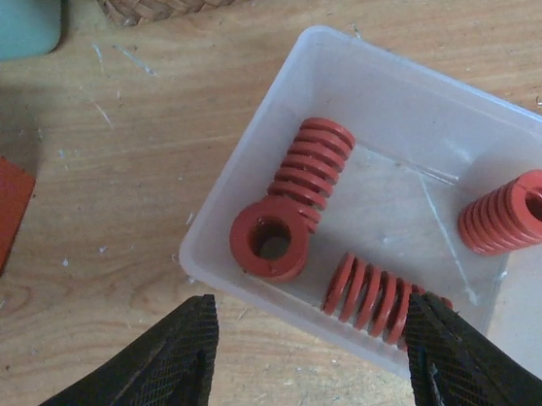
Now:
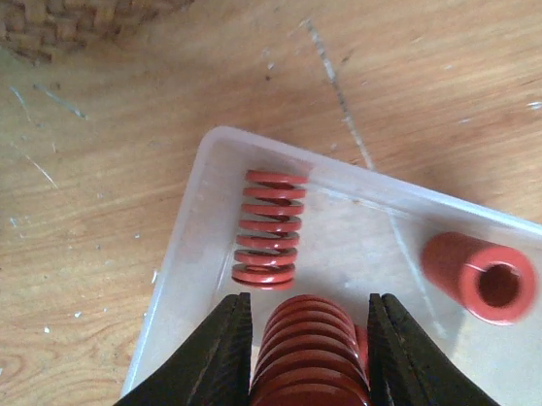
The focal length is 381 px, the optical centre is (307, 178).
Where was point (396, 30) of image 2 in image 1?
[426, 39]
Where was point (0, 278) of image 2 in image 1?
[33, 205]
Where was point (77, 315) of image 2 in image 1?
[101, 249]
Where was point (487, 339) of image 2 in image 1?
[519, 309]
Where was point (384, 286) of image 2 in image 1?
[416, 246]
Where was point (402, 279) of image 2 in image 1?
[434, 241]
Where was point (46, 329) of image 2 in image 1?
[65, 262]
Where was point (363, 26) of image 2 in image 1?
[399, 33]
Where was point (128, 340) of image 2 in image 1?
[150, 281]
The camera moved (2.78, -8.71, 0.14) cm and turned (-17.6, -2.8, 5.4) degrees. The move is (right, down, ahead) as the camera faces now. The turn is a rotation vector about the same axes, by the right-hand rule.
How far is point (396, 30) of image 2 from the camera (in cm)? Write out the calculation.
Match in image 1: (426, 39)
Lens distortion: small
With the camera's turn undone = (426, 39) rotated by (17.6, 2.8, -5.4) degrees = (449, -135)
Parallax in y = -135 - 30 = -165 px
Pixels from centre = -135 - 178 = -313 px
Depth = (focal length * move down - pixels from centre * move ahead) / parallax = (381 * (-8.71) - (-313) * 0.14) / (-165) = (-3318.51 - (-43.82)) / (-165) = -3274.69 / (-165) = 19.8 cm
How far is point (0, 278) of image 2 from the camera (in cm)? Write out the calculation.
Match in image 1: (33, 205)
Lens distortion: too large to triangulate
Depth by eye: about 20.0 cm
